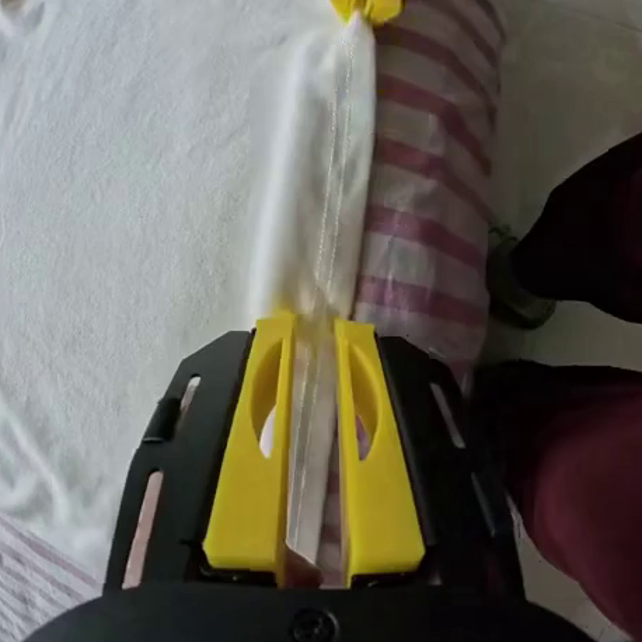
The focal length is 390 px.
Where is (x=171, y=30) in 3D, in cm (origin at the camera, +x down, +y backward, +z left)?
(-21.2, -22.8, 10.6)

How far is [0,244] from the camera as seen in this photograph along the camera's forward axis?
27.0 centimetres

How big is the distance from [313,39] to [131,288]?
194 millimetres

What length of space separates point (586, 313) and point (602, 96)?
0.554m

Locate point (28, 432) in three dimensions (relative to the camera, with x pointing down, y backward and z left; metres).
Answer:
(0.094, -0.267, 0.244)

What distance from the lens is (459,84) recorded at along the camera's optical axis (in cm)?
20.9

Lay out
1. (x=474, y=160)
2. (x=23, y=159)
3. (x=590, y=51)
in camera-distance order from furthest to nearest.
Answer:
(x=590, y=51)
(x=23, y=159)
(x=474, y=160)

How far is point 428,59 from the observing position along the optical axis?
0.196m

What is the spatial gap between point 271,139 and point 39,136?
0.718 feet

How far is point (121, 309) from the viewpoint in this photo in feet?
0.800

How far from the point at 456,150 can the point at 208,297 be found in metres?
0.172

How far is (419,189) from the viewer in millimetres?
202

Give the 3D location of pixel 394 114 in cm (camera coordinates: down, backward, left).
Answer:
(-11.1, -19.4, -4.1)

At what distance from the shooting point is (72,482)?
10.19 inches

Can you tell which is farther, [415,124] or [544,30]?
[544,30]

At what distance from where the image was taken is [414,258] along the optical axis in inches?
8.07

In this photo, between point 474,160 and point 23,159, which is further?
point 23,159

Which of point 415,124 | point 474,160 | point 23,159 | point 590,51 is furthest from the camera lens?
point 590,51

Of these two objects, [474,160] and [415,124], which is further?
[474,160]

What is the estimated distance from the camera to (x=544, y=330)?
781 millimetres

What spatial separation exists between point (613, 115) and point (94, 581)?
1.291 metres

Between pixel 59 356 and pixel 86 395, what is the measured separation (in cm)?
3.9

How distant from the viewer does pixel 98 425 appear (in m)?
0.252
